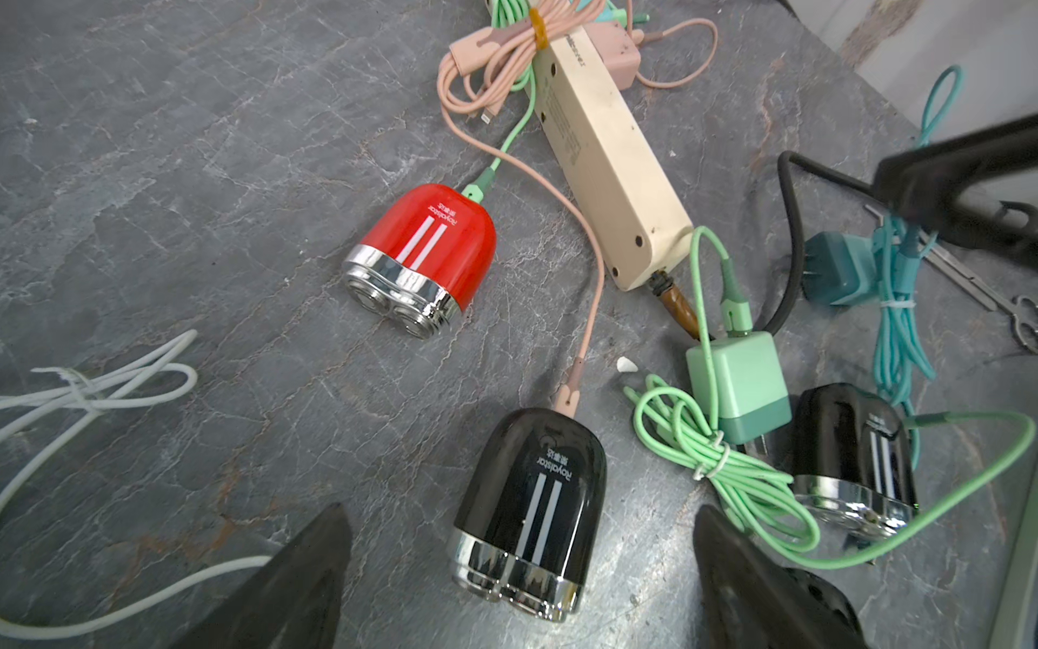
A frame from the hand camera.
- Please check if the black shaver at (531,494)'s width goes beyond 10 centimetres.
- No.
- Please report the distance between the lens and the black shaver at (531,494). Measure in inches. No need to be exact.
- 5 inches, roughly.
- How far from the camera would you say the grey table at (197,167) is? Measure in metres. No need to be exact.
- The camera is 0.19 metres from the grey table at (197,167).
